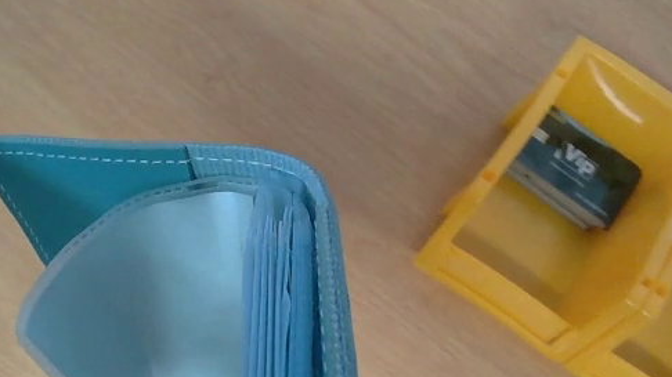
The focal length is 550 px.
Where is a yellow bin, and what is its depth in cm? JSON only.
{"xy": [563, 283], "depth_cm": 39.7}
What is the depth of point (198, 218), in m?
0.125
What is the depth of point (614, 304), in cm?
32.5
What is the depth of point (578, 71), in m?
0.359
